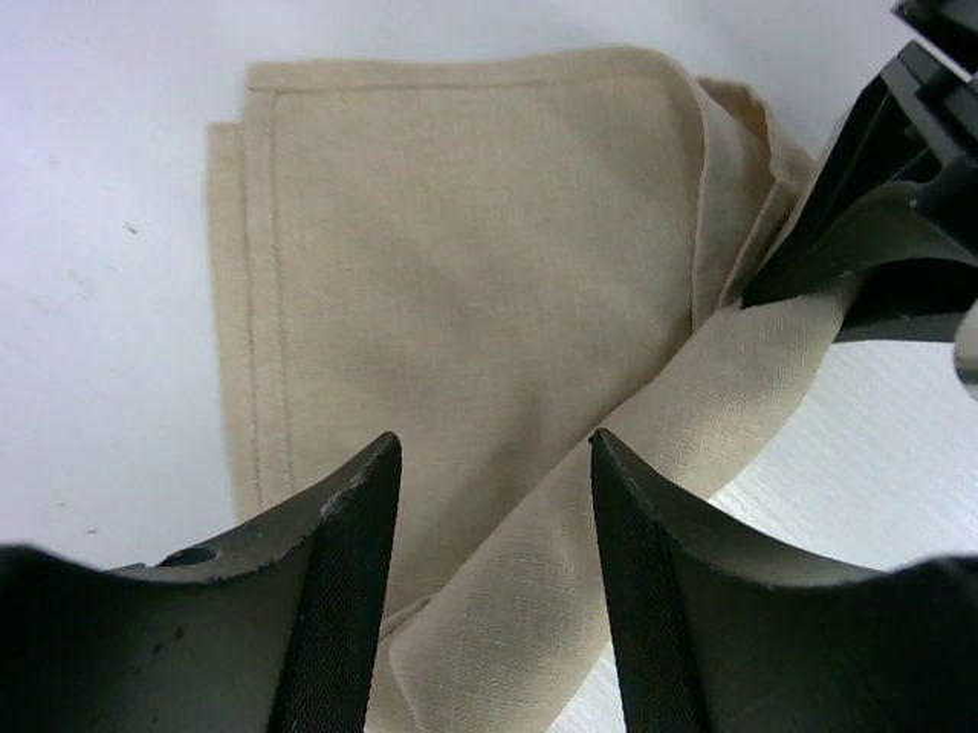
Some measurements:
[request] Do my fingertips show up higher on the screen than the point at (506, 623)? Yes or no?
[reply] Yes
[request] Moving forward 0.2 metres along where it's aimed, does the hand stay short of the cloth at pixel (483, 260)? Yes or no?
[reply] No
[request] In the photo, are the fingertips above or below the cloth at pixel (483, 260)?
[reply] Below
